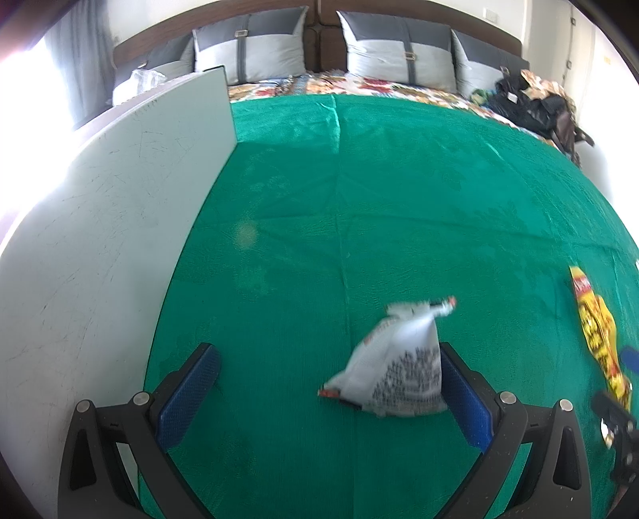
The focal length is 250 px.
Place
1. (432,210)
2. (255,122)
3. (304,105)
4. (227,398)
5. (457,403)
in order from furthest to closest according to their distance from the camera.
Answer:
(304,105)
(255,122)
(432,210)
(227,398)
(457,403)

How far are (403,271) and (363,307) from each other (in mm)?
35

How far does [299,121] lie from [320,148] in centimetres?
9.5

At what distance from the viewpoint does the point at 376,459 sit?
8.3 cm

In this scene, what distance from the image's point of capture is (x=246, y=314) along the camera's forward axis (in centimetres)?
12.5

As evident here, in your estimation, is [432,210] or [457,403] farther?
[432,210]

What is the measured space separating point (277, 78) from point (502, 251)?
3.701 feet

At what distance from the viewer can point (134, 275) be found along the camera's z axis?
0.331 feet

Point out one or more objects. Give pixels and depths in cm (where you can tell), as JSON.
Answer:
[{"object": "white board", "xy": [100, 240]}, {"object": "green bedspread", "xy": [360, 192], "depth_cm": 18.4}, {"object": "small white snack packet", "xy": [403, 367], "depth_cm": 8.1}]

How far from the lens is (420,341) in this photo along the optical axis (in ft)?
0.253

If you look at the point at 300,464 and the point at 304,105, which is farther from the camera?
the point at 304,105

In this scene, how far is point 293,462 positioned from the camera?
0.272ft

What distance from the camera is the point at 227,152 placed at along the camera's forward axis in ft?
0.723

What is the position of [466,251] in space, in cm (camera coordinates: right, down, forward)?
(10.0, -1.6, 14.9)

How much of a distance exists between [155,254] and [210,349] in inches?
2.66

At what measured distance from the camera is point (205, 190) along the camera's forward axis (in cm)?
18.1

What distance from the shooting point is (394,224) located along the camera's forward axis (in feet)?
0.533

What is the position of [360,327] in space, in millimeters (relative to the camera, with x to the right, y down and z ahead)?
(19, 26, 120)
